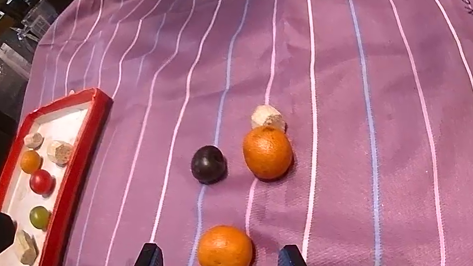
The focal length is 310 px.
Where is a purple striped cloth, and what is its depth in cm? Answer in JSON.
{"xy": [447, 186], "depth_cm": 15.3}
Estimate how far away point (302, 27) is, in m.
0.263
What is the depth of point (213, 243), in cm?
18.5
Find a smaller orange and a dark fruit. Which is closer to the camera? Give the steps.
Smaller orange: at (224, 247), depth ≈ 18.1 cm
Dark fruit: at (210, 166), depth ≈ 22.6 cm
Compare the depths: 18.1 < 22.6
Closer: smaller orange
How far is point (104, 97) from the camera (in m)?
0.347
